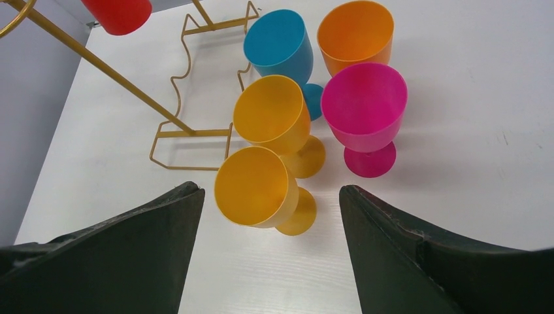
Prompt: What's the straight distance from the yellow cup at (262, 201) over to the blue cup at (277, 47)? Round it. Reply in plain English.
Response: Roughly 21 cm in a straight line.

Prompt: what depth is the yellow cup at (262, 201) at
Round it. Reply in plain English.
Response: It's roughly 36 cm from the lens.

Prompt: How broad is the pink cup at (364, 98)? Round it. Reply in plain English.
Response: About 8 cm across.

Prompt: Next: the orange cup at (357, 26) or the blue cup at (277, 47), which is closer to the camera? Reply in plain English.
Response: The orange cup is the nearer one.

